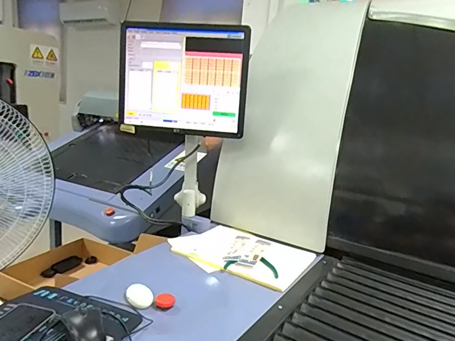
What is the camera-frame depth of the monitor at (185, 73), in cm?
105.3
